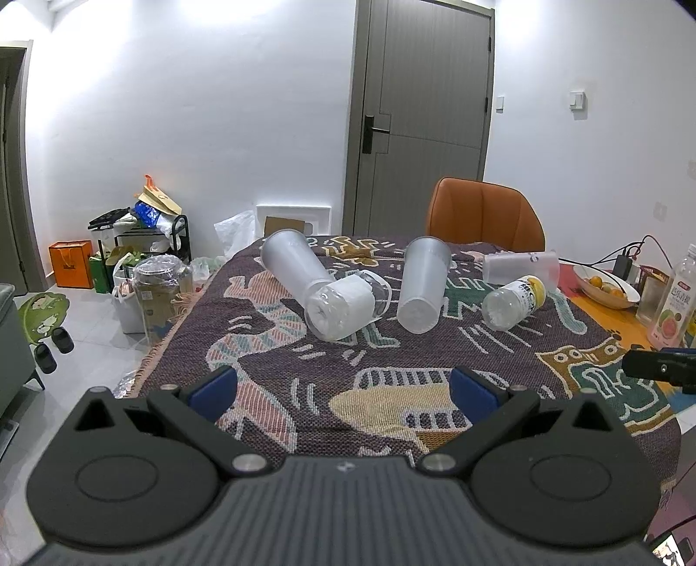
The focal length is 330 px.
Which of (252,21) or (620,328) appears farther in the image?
(252,21)

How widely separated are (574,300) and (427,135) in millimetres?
1515

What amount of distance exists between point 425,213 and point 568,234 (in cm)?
99.5

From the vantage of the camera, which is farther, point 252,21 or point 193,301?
point 252,21

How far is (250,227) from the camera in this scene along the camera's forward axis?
1778 millimetres

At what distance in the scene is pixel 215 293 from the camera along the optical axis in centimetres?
48.5

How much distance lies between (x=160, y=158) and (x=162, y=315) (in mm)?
1060

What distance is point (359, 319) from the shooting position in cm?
39.5

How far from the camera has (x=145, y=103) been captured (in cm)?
150.0

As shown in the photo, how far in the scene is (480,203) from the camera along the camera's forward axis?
1.037m

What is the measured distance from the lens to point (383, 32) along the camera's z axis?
56.99 inches

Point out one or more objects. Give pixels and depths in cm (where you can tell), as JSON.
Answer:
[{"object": "tall cup", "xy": [422, 285], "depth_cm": 43.0}, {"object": "orange chair", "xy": [485, 216], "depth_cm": 104.2}, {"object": "upright bottle", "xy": [672, 305]}]

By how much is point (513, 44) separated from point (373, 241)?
1.679m

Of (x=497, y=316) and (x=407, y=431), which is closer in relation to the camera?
(x=407, y=431)

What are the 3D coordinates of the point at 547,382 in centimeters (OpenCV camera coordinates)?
(25.5, 11.5, 33.7)

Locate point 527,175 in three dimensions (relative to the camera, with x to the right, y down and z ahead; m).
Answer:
(0.940, -0.592, 1.394)

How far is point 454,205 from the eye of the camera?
996 mm

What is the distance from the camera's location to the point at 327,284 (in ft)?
1.334
